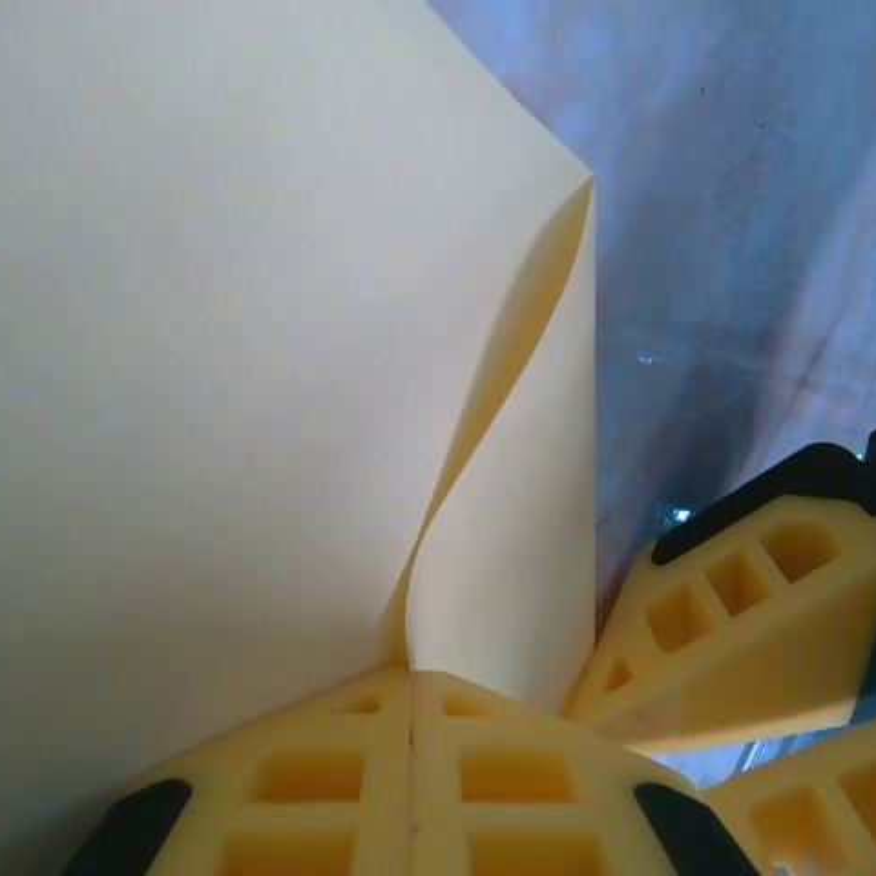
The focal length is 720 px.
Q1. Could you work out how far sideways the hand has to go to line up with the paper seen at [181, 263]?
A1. Left by 18 mm.

